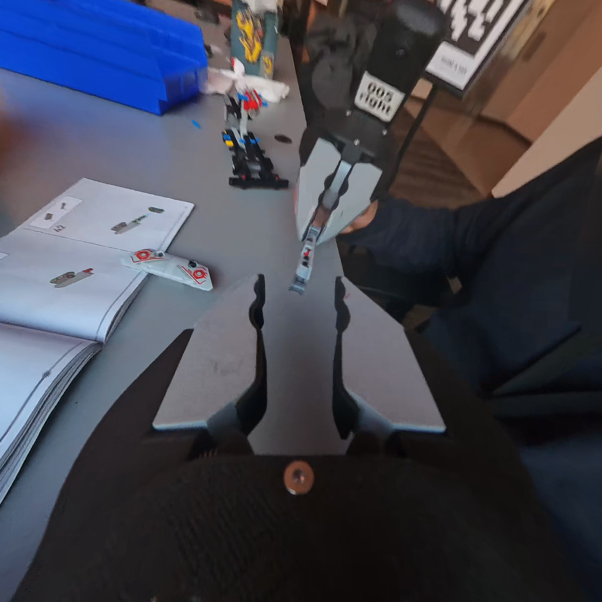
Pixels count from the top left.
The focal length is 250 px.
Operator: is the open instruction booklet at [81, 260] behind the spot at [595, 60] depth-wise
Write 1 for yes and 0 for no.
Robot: 0
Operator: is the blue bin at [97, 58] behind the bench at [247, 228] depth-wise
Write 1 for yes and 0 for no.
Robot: 1
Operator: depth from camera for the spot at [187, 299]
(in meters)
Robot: 0.231 m.
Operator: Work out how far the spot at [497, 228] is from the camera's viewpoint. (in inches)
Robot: 12.5 in.
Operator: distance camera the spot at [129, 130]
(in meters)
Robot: 0.385 m.
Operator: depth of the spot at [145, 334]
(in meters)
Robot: 0.203 m.
